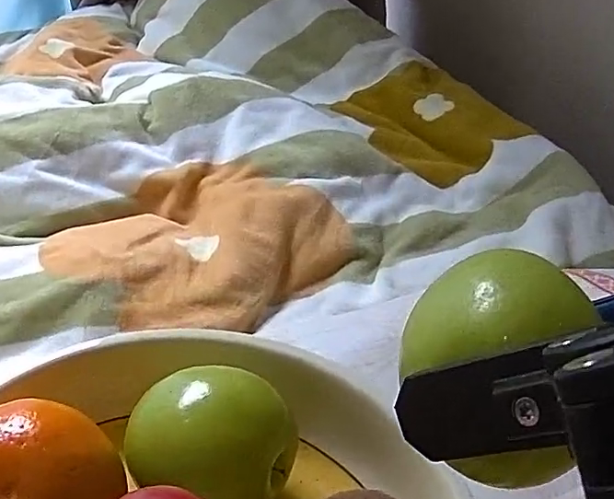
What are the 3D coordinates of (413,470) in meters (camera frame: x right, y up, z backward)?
(0.037, -0.072, -0.221)

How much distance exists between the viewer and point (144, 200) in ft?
2.27

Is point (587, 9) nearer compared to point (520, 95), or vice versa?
point (587, 9)

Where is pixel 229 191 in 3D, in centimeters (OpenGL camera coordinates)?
(-7.6, 5.9, -69.1)

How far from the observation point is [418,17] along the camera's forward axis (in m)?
1.29

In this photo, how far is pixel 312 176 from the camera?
2.305 feet

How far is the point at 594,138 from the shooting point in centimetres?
97.7

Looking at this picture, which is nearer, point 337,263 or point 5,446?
point 5,446

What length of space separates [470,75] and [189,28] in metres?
0.51

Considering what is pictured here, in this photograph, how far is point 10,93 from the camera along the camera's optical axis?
756 mm

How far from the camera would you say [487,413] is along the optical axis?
0.371ft

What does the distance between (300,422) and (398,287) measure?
1.214 feet

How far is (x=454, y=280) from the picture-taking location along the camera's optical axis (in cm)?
15.1

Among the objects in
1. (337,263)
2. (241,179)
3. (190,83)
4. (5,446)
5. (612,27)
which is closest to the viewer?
(5,446)

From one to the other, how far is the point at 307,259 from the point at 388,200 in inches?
4.92

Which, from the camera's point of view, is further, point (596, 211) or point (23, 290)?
point (596, 211)

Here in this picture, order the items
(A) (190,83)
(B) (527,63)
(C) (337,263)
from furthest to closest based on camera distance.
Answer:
(B) (527,63) > (A) (190,83) > (C) (337,263)

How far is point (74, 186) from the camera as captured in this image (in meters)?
0.68

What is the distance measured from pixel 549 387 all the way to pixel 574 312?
0.04 metres

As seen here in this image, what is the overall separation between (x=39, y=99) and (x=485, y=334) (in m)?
0.73

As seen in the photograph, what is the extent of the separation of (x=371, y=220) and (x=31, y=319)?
0.33 m

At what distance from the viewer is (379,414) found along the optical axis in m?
0.23

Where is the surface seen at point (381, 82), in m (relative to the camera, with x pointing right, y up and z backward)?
(0.105, 0.226, -0.905)
